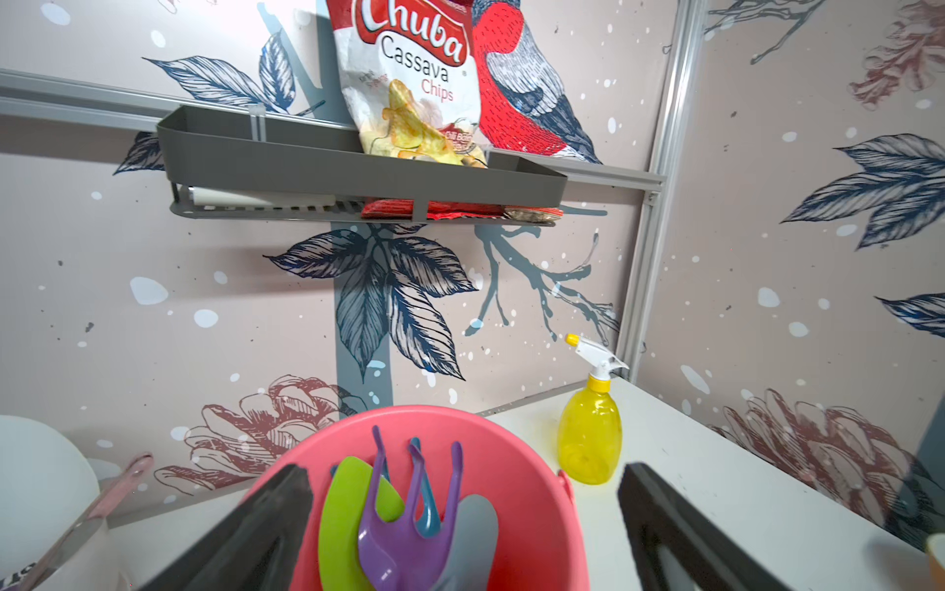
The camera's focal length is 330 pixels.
1. Going from the purple three-pronged plastic fork seen at [404, 532] to the lime-green plastic spade seen at [347, 511], what are the camera-frame left/right, up/down and forward/back distances? Report lengths in inches. Count right and down and forward as positive.
-1.7, -0.3, 0.4
2. Which is closer to the gripper's fingertips, the teal-blue fork seen at [427, 511] or the grey-blue rounded trowel seen at [475, 532]?
teal-blue fork
